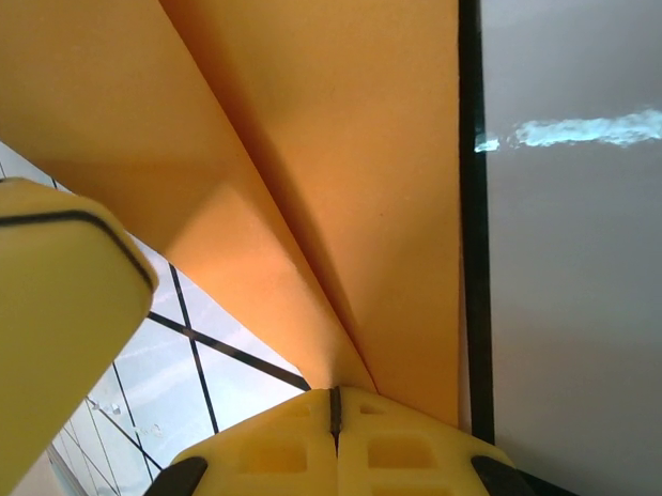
Estimate the camera's range to the spot at (305, 81). (Unit: inches) Reply in plain English.
=> The distance between the lens and the spot at (305, 81) is 2.7 in.
Checking: how far is the spot at (475, 27) from my camera right now, in inches? Reply in plain English.
=> Seen from the camera, the spot at (475, 27) lies at a depth of 2.1 in.
What's the distance to the spot at (543, 93) from the camera position, in inches? Reply in plain English.
=> The image puts the spot at (543, 93) at a depth of 2.0 in.
